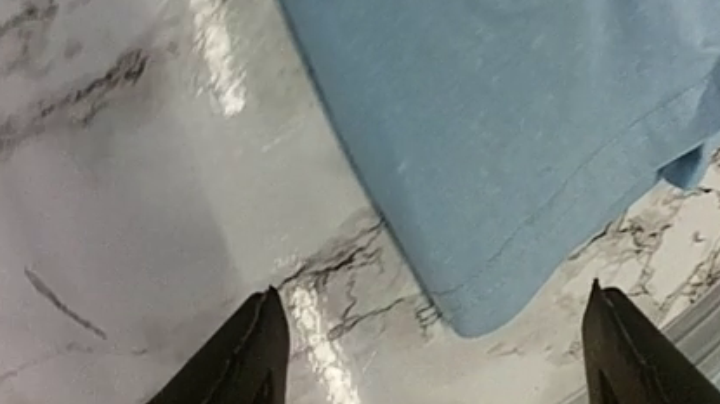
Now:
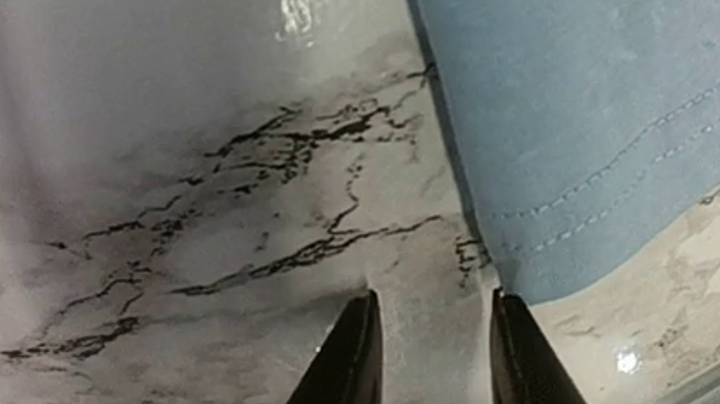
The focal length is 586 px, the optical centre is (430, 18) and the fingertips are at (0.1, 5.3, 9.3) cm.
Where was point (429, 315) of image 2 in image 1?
[408, 356]
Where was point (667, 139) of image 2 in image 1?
[534, 229]
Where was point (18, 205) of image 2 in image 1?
[166, 342]
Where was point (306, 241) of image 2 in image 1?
[331, 327]
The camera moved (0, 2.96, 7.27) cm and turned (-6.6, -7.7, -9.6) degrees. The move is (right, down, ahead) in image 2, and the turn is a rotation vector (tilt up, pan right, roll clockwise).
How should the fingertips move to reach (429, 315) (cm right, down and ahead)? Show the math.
Same point in image 1: (408, 356)
Lens distortion: too large to triangulate
Estimated depth ≈ 10.3 cm
Right of the camera ≈ 0.0 cm
Down from the camera ≈ 5.7 cm
From the fingertips = (right, down, depth) - fingertips = (0.0, 5.7, 10.3) - (0.1, 5.3, 9.3) = (-0.1, 0.4, 1.0) cm
Would closing now pinch that exact spot? maybe
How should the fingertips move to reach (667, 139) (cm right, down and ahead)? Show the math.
Same point in image 1: (534, 229)
Lens distortion: too large to triangulate
Estimated depth ≈ 10.6 cm
Right of the camera ≈ 4.6 cm
Down from the camera ≈ 2.3 cm
From the fingertips = (right, down, depth) - fingertips = (4.6, 2.3, 10.6) - (0.1, 5.3, 9.3) = (4.5, -3.0, 1.3) cm
Would closing now pinch that exact spot? no
